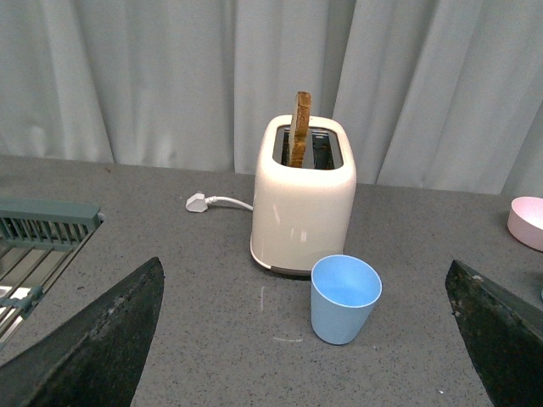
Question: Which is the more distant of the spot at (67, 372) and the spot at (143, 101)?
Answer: The spot at (143, 101).

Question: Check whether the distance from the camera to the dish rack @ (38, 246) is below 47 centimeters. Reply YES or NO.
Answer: NO.

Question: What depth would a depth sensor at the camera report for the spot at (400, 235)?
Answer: 58.7 centimeters.

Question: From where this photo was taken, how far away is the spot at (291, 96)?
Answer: 62.9 centimeters.

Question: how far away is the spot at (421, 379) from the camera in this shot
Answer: 37.3 centimeters.

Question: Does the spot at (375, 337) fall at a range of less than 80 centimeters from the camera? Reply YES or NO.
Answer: YES.

